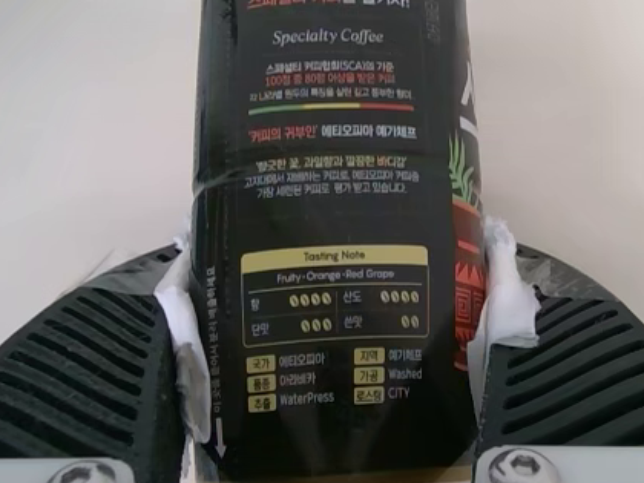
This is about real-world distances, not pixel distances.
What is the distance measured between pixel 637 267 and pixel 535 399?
0.383 feet

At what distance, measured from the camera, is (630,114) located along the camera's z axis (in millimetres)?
193

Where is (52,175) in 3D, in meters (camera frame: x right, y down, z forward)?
(-0.121, -0.030, 0.286)

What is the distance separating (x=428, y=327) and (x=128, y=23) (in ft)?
0.88

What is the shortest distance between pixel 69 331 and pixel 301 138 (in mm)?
48

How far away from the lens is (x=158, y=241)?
9.76 inches

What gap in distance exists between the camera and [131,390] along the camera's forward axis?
8.7 centimetres

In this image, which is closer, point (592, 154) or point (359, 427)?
point (359, 427)

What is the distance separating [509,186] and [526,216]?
1.3 cm

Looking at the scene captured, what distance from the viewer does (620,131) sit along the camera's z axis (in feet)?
0.63

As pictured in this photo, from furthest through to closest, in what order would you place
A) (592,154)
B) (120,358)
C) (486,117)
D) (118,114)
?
(118,114) → (486,117) → (592,154) → (120,358)

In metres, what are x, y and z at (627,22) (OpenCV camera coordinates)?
(0.109, -0.079, 0.206)

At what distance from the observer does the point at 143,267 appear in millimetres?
112

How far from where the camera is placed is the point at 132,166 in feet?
0.88

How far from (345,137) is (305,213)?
0.050 feet

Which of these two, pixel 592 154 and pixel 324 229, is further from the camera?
pixel 592 154

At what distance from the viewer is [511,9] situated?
0.748 ft

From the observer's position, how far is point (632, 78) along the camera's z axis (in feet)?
0.65

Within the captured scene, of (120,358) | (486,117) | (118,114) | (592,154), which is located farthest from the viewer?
(118,114)

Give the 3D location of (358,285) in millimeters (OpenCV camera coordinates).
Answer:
(6, 7, 98)

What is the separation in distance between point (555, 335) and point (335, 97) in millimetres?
54

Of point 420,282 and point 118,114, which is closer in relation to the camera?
point 420,282

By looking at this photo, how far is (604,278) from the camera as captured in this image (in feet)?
0.58
